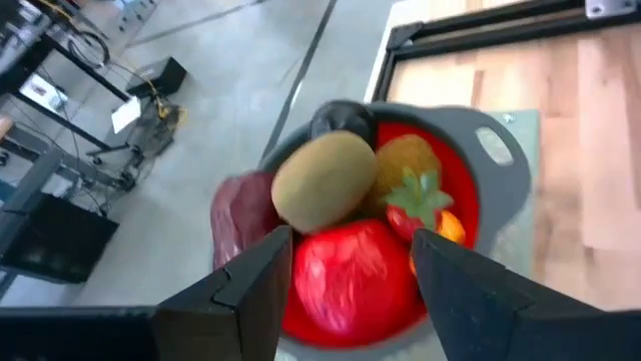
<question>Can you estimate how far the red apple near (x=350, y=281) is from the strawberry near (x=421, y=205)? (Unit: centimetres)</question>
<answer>5.9 cm</answer>
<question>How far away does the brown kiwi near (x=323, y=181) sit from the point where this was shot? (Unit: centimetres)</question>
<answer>19.7 cm</answer>
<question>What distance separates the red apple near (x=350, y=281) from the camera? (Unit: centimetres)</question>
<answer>18.1 cm</answer>
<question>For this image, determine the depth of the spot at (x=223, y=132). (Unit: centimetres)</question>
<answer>233.8 cm</answer>
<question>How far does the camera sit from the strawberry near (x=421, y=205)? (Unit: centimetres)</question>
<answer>18.4 cm</answer>
